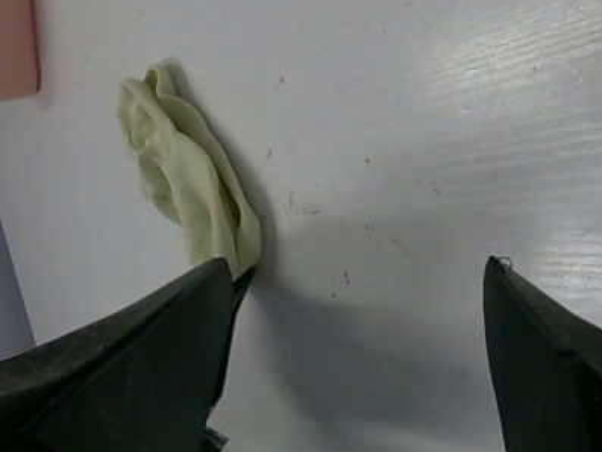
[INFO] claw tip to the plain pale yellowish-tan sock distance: 23.9 centimeters
